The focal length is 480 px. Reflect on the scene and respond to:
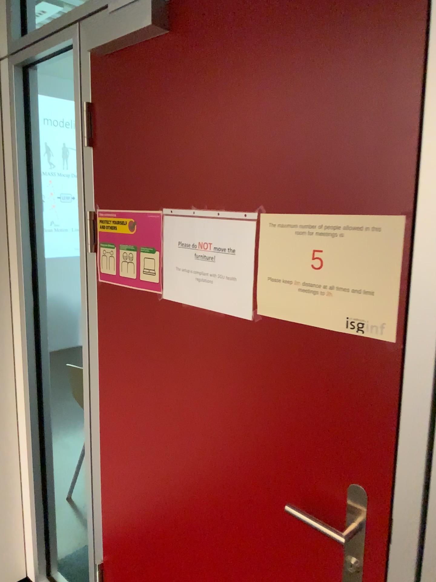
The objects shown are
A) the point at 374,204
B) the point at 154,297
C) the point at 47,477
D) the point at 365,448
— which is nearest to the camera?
the point at 374,204

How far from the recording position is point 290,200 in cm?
93

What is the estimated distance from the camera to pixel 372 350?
0.84 metres

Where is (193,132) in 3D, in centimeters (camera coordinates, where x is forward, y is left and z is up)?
(110, 5, 35)

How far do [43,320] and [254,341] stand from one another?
123 centimetres

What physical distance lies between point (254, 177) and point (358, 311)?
0.35 m

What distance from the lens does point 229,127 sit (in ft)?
3.35

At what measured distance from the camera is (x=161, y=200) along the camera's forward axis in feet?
3.91

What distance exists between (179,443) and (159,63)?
94 centimetres

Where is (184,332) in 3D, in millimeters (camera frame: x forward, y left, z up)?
(1184, 81, -116)

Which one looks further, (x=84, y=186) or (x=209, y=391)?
(x=84, y=186)

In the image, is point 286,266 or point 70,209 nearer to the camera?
point 286,266

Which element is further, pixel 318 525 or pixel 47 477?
pixel 47 477

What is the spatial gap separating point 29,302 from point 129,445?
2.55 feet

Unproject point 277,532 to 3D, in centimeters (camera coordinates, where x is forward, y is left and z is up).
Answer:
(103, -13, -53)

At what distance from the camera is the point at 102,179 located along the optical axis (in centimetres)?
137

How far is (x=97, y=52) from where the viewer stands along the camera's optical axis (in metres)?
1.33

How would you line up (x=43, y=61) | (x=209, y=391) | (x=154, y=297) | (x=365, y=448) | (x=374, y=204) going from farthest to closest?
(x=43, y=61)
(x=154, y=297)
(x=209, y=391)
(x=365, y=448)
(x=374, y=204)

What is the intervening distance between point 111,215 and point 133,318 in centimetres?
29

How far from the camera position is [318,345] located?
92 cm

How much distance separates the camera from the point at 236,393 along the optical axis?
42.5 inches

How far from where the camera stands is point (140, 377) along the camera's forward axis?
52.2 inches

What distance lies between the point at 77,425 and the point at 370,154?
1.84 metres
